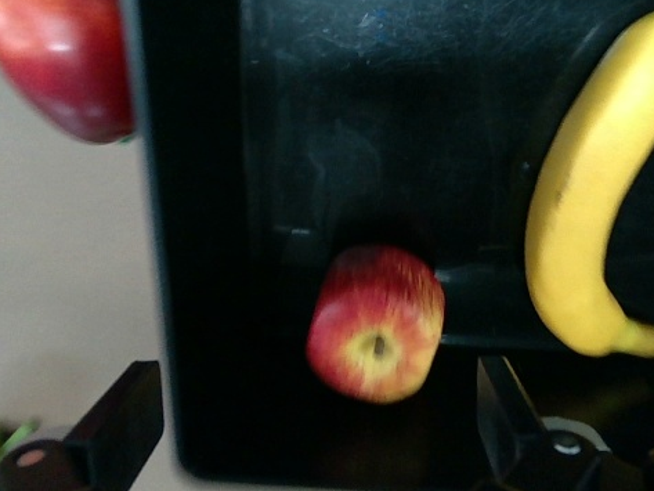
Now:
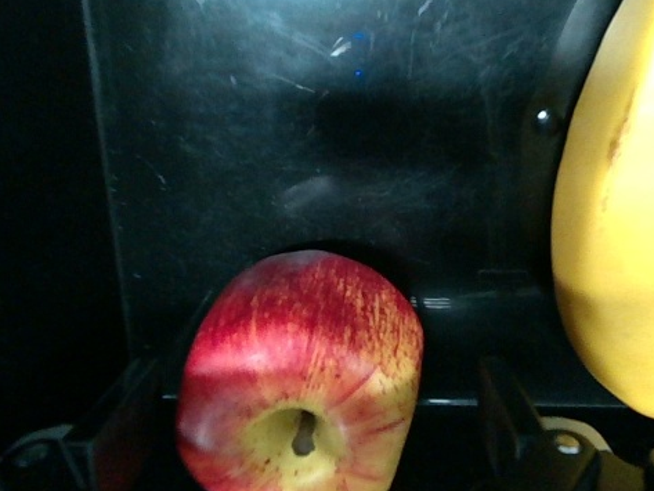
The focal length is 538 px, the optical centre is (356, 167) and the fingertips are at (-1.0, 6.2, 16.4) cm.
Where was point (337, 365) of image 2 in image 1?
[401, 312]
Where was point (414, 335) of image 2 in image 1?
[440, 297]
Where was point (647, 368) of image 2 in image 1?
[575, 321]
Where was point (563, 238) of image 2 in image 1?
[530, 242]
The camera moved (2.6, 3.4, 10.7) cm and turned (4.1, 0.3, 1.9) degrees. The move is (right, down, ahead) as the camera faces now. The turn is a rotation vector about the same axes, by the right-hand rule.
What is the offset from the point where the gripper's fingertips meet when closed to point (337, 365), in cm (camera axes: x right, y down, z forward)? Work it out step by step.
In image 1: (401, 312)
Lens distortion: small
Without the rotation = (401, 312) rotated by (-4.1, -0.3, -1.9) degrees = (405, 353)
Shift in x = 405 - 337 = 68 px
Pixels from centre = 405 - 356 = 49 px
Depth = (focal length * move right - pixels from centre * move ahead) / shift = (538 * 2.6 - 49 * 10.7) / 68 = (1398.8 - 524.3) / 68 = 874.5 / 68 = 12.9 cm
Right of the camera = (x - centre x) * depth / focal length = (337 - 356) * 12.9 / 538 = -0.5 cm
Down from the camera = (y - centre y) * depth / focal length = (365 - 167) * 12.9 / 538 = 4.7 cm
From the fingertips = (right, down, depth) - fingertips = (-0.5, 4.7, 12.9) - (-1.0, 6.2, 16.4) = (0.5, -1.5, -3.5) cm
Would closing now pinch that exact spot? maybe
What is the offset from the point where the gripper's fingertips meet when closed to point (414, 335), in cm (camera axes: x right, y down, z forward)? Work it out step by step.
In image 1: (440, 297)
Lens distortion: small
Without the rotation = (440, 297) rotated by (-4.1, -0.3, -1.9) degrees = (444, 336)
Shift in x = 444 - 414 = 30 px
Pixels from centre = 444 - 356 = 88 px
Depth = (focal length * move right - pixels from centre * move ahead) / shift = (538 * 2.6 - 88 * 10.7) / 30 = (1398.8 - 941.6) / 30 = 457.2 / 30 = 15.2 cm
Right of the camera = (x - centre x) * depth / focal length = (414 - 356) * 15.2 / 538 = 1.6 cm
Down from the camera = (y - centre y) * depth / focal length = (335 - 167) * 15.2 / 538 = 4.7 cm
From the fingertips = (right, down, depth) - fingertips = (1.6, 4.7, 15.2) - (-1.0, 6.2, 16.4) = (2.6, -1.5, -1.2) cm
Would closing now pinch that exact spot? maybe
